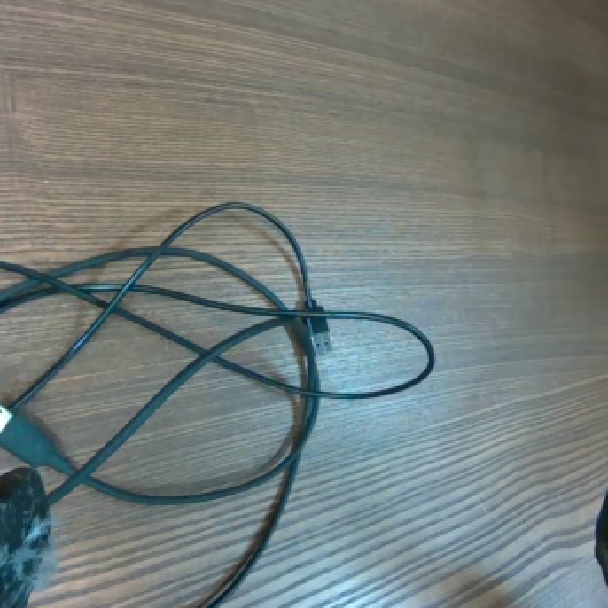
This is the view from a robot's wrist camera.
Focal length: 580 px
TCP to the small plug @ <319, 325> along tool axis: 24.6 centimetres
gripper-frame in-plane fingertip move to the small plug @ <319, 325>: left by 0.7 centimetres and down by 10.1 centimetres
